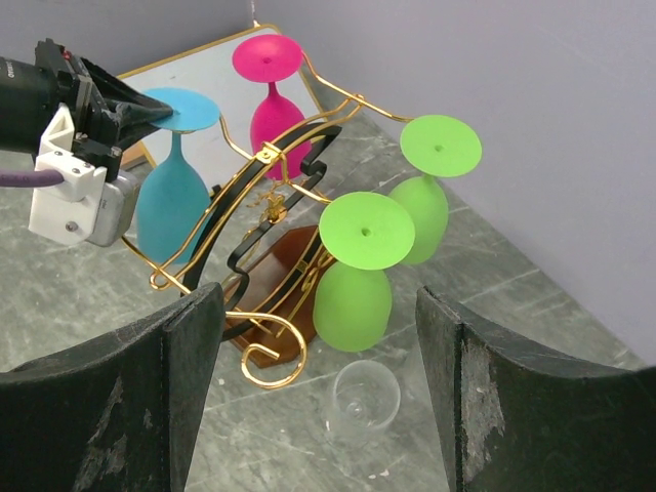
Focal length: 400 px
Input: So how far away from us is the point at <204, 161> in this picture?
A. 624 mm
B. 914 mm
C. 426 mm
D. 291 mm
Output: A.
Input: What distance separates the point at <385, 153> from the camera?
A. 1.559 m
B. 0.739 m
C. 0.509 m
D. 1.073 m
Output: B.
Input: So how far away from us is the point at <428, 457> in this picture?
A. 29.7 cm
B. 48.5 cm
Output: B.
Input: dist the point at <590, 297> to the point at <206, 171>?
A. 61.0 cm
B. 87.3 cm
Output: A.
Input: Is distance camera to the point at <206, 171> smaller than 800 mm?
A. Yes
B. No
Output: A.
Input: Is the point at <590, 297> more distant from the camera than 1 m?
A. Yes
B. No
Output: B.
